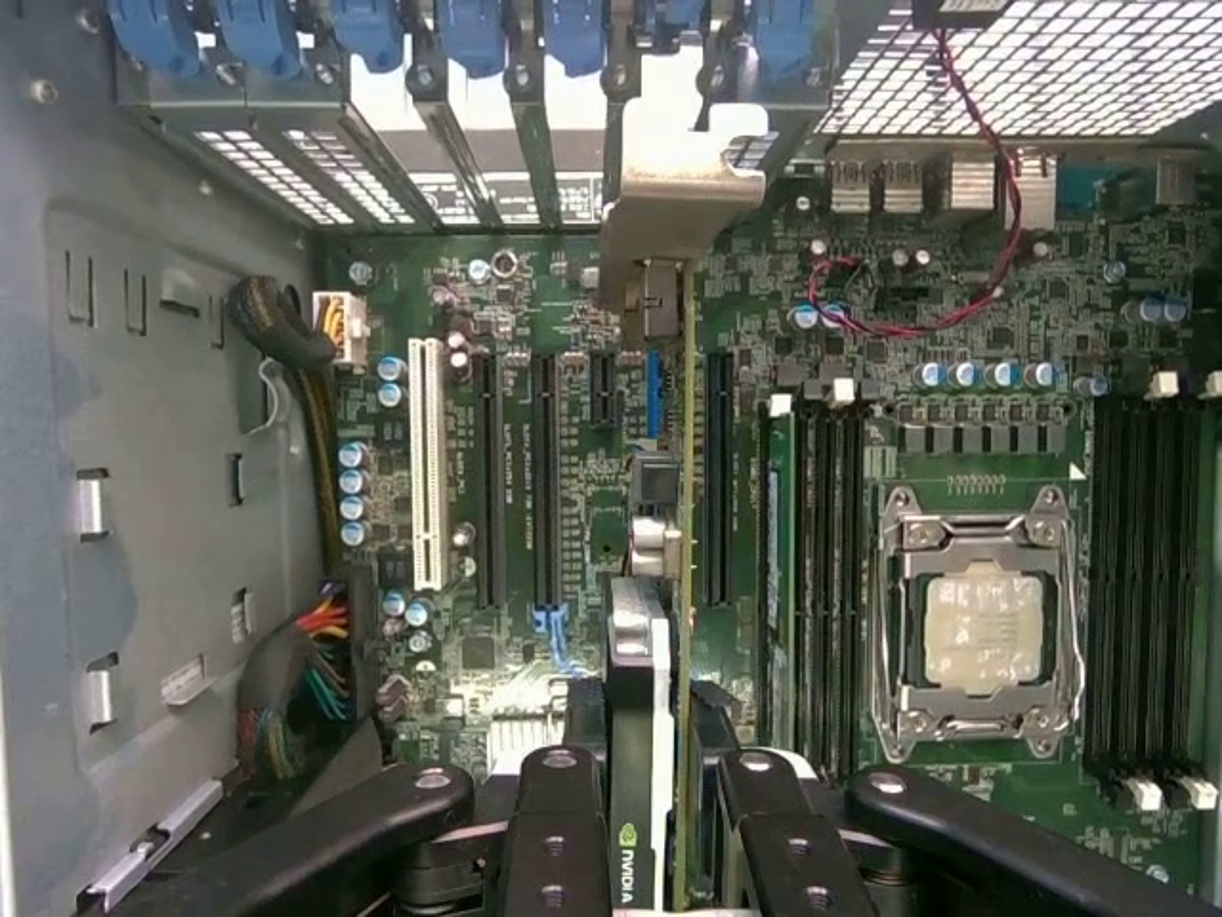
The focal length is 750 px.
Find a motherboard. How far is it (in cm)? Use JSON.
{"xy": [951, 526], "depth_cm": 27.0}
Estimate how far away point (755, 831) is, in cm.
8.7
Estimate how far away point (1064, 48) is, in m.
0.17
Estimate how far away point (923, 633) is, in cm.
27.0
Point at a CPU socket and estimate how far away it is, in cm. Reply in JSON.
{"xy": [974, 631], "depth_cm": 26.9}
